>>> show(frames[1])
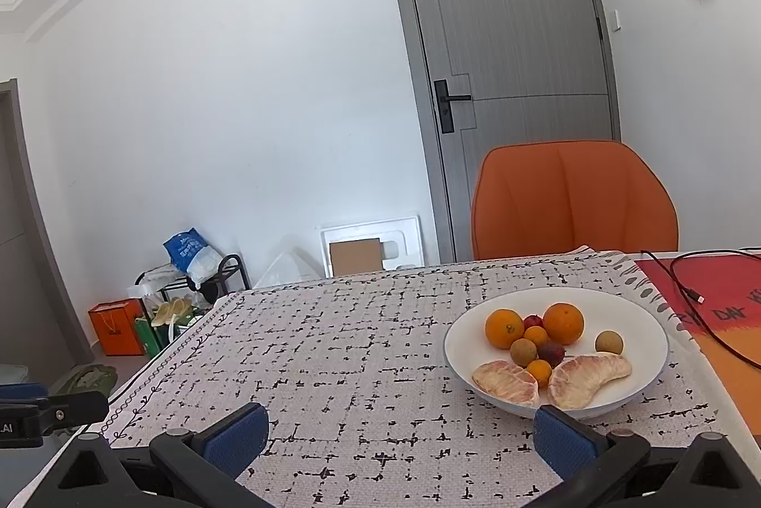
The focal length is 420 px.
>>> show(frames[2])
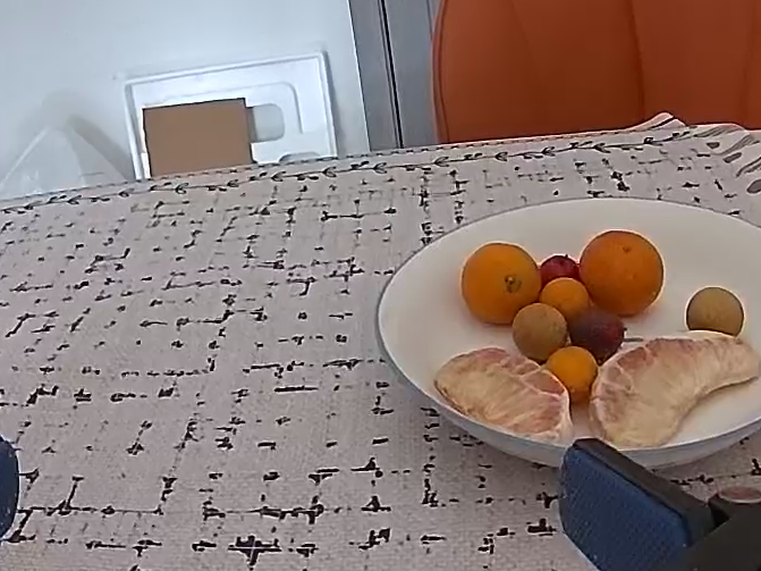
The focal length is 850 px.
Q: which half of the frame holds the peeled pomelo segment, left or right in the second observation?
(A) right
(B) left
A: (A) right
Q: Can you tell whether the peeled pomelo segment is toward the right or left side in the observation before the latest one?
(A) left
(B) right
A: (B) right
